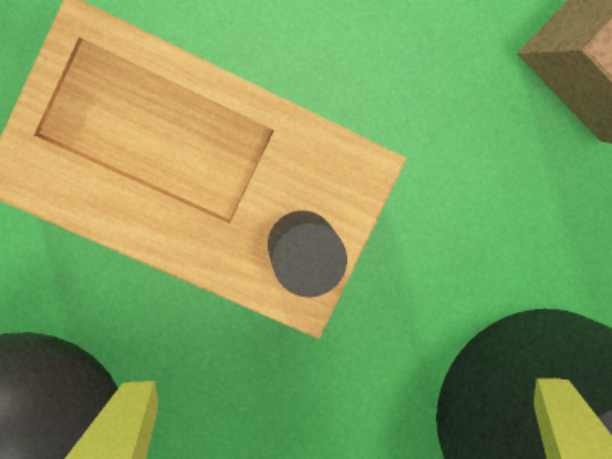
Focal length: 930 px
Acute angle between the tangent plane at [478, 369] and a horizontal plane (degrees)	86
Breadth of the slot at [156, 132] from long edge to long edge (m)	0.024
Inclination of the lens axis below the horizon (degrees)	79
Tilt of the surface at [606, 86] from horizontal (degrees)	89
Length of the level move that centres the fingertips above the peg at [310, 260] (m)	0.008
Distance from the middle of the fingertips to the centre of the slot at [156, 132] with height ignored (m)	0.047
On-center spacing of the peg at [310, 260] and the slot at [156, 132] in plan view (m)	0.042
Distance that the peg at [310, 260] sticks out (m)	0.019
